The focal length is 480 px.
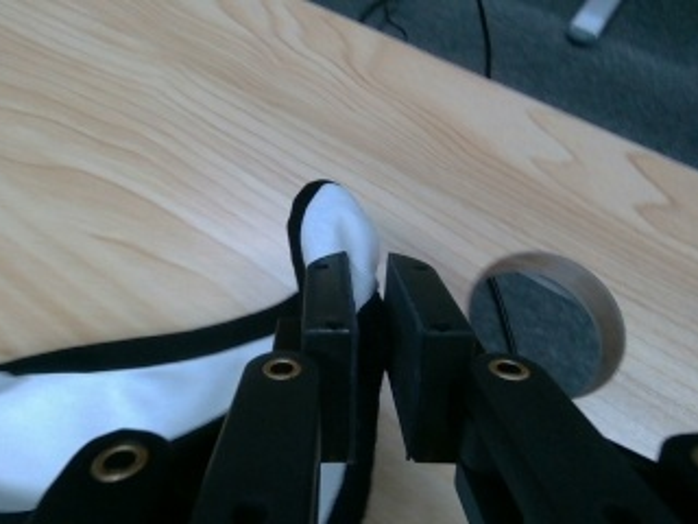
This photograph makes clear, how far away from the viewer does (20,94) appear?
195mm

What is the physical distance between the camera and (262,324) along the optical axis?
0.504 feet

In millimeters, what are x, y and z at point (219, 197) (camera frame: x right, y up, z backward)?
(-49, 24, -175)

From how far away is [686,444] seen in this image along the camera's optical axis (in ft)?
0.197

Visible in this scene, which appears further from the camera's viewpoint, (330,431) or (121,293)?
(121,293)

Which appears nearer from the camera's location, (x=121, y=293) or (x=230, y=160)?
(x=121, y=293)

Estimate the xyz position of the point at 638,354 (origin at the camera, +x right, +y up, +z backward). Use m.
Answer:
(0.091, -0.029, -0.154)

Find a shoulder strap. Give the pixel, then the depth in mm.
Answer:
(330, 223), 125 mm

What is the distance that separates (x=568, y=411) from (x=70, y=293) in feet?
0.516

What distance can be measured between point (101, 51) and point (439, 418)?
217mm

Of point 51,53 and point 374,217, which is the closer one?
point 374,217

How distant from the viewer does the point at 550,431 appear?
5.9 cm

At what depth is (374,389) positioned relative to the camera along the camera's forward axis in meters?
0.107

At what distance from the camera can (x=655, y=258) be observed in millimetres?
168

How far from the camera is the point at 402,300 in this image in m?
0.089

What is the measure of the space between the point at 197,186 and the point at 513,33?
1.260 meters

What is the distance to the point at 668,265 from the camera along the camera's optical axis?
167mm

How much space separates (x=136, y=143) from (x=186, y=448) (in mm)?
157
